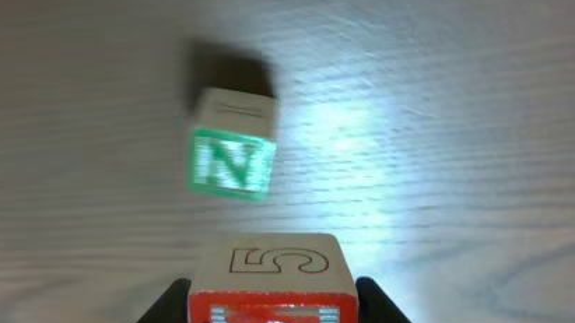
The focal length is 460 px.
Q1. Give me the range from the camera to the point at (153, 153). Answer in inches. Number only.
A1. 8

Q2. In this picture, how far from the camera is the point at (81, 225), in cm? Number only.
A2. 23

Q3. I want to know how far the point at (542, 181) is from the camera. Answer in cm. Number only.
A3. 20

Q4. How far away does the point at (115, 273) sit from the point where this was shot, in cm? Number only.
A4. 25

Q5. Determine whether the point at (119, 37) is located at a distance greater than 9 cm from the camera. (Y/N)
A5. Y

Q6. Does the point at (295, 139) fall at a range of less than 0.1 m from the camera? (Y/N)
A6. N

